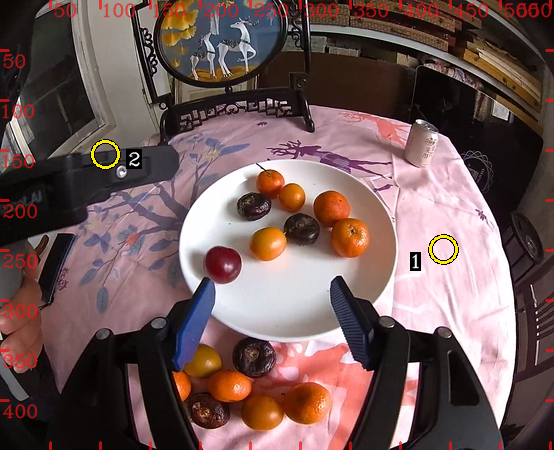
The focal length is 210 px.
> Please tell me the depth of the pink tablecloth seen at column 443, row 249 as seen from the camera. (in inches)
9.0
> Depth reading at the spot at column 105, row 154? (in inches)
2.3
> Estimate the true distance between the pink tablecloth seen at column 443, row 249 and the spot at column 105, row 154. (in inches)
13.8
